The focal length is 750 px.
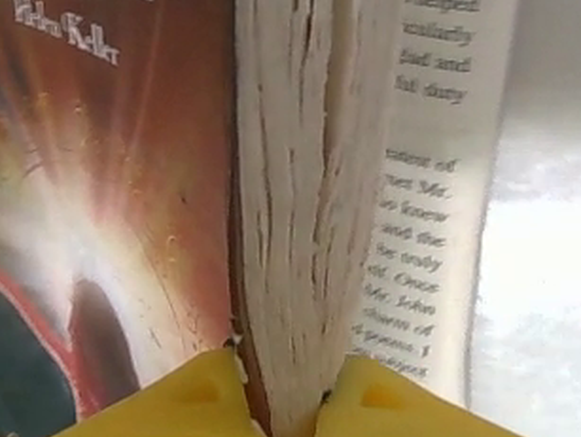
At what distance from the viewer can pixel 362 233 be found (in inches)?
3.19

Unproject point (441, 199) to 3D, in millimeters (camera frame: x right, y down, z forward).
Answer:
(27, -4, 134)

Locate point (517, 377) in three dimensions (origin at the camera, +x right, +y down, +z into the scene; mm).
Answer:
(43, 30, 145)

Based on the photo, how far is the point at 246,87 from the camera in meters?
0.073

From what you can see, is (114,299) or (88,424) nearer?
(88,424)

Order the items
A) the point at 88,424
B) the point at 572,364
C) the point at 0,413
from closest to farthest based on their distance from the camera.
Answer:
the point at 88,424, the point at 572,364, the point at 0,413

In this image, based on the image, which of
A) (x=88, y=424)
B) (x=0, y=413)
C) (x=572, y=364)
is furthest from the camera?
(x=0, y=413)

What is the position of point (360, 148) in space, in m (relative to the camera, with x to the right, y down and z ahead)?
(0.007, -0.007, 0.078)

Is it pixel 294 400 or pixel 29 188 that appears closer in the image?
pixel 294 400

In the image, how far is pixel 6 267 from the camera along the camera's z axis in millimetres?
166

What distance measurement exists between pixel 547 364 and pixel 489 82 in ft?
0.181

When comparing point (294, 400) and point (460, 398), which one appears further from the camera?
point (460, 398)

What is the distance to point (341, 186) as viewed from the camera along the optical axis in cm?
7.8

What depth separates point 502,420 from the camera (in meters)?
0.151

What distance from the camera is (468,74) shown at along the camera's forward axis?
12.1 cm

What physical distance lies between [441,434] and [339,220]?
0.023 metres

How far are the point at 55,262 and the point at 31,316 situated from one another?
0.064 feet

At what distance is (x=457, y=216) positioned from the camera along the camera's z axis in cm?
13.4

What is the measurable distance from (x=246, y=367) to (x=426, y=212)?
62 millimetres

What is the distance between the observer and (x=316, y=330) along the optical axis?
0.272ft

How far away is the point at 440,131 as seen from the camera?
12.8 centimetres
